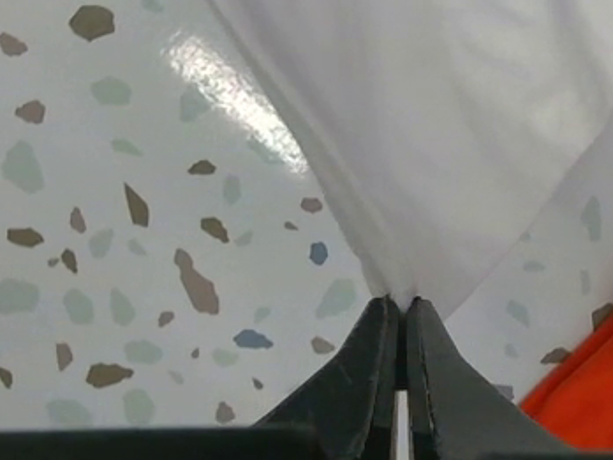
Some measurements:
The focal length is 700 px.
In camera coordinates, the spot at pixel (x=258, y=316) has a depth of 0.296 meters.
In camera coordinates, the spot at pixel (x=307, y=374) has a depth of 0.304 meters.
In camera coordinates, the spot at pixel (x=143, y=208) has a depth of 0.284 meters.
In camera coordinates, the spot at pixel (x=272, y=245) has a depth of 0.284 meters.
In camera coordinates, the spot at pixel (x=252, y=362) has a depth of 0.304 meters.
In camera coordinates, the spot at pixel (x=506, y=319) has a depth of 0.286 meters.
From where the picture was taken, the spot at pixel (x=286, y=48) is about 0.263 meters away.
